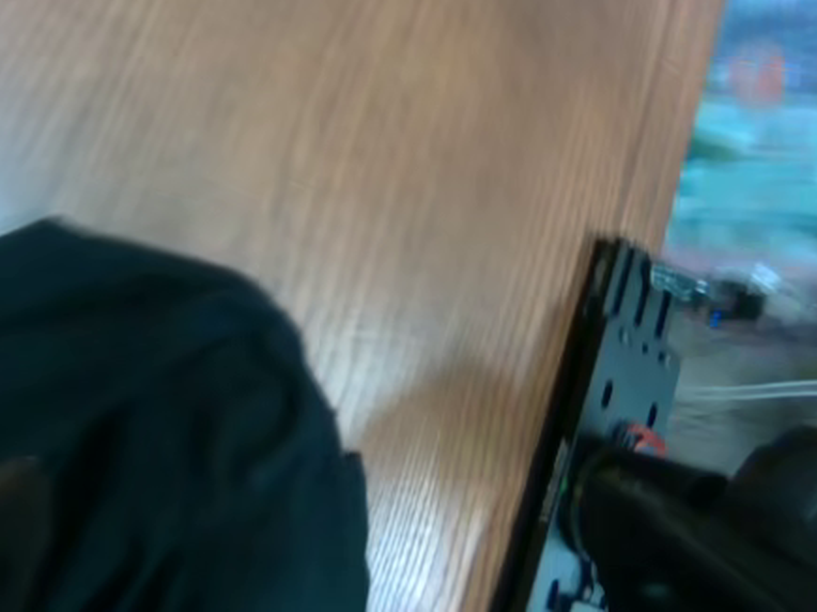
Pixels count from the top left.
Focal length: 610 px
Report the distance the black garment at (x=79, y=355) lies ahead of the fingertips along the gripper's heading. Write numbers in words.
One hundred thirty-five millimetres
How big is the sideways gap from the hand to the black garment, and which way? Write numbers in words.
Left: ninety-six millimetres
